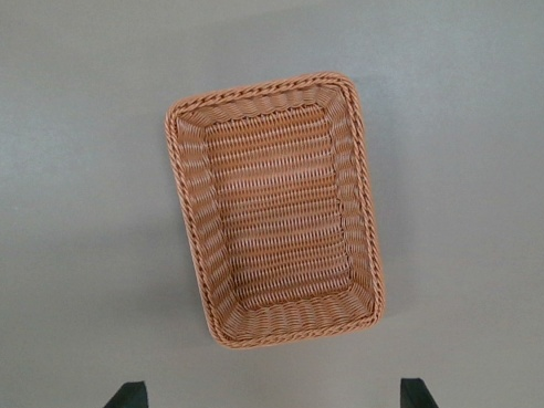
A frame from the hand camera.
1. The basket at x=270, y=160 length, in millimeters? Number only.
336
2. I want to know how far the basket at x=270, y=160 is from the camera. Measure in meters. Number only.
0.59
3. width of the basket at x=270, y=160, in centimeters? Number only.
24
